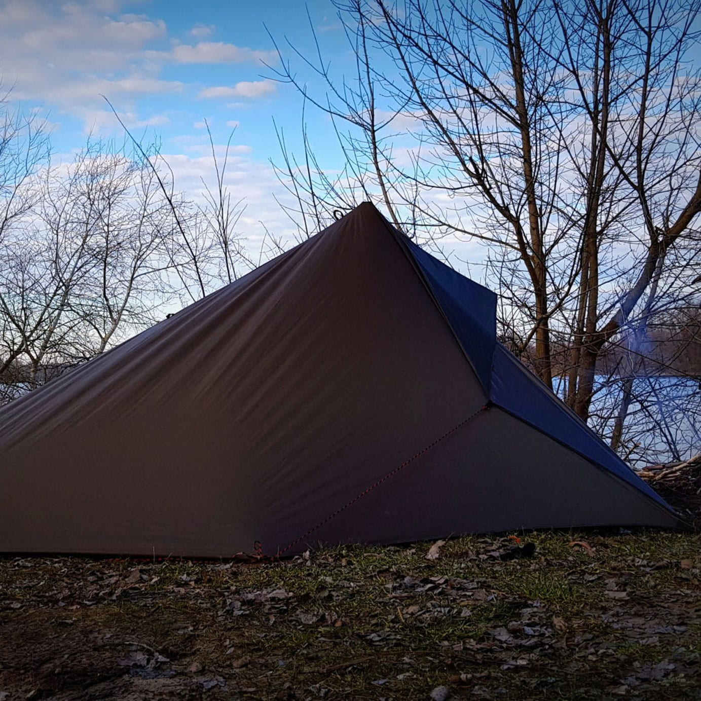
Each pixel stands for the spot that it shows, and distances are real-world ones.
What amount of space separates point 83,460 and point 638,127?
442 cm

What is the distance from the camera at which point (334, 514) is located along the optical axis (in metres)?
2.97

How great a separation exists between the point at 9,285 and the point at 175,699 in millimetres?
8358

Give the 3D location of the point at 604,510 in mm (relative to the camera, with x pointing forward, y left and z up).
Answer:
(3271, -1140, -717)

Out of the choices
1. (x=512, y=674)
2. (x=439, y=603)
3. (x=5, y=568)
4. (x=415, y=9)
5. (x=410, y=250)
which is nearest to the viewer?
(x=512, y=674)

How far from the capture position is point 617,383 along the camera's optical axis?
5672 millimetres

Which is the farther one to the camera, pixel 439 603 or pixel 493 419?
pixel 493 419

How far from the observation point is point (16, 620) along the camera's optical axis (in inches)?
89.5

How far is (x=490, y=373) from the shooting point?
338 centimetres

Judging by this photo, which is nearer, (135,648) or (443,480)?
(135,648)

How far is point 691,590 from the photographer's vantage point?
241 cm

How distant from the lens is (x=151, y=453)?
312cm

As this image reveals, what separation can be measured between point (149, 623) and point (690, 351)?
4663 millimetres

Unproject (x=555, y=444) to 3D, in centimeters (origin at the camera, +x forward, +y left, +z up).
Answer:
(329, -93, -43)

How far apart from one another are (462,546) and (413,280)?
124 cm

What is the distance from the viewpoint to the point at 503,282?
5.76 metres

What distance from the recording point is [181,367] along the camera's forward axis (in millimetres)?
3361

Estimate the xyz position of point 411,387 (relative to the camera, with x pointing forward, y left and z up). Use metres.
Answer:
(3.21, -0.27, -0.16)

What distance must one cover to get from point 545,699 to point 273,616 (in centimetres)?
91

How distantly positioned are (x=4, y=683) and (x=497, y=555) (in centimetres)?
176

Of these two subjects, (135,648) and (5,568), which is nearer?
(135,648)

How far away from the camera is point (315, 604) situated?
92.0 inches

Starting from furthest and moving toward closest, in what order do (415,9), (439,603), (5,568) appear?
(415,9) → (5,568) → (439,603)
